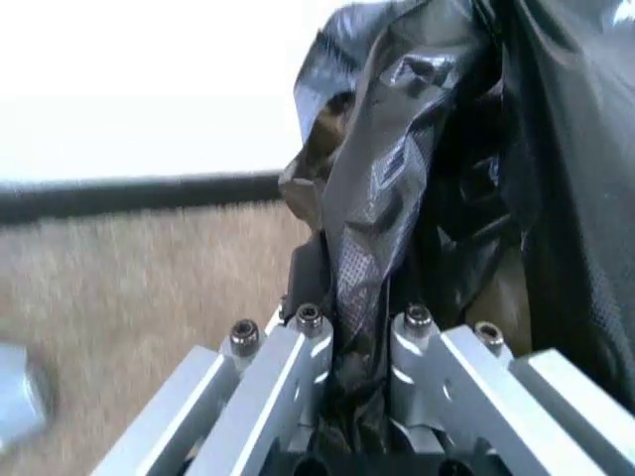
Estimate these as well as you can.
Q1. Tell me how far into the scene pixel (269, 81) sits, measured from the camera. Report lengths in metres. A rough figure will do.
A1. about 0.40 m

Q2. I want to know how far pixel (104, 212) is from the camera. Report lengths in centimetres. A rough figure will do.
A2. about 45 cm

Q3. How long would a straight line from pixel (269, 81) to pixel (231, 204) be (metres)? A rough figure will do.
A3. about 0.17 m

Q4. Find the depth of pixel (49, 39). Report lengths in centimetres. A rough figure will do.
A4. about 30 cm

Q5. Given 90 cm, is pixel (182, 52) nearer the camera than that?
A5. yes

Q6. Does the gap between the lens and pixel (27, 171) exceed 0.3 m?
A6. yes

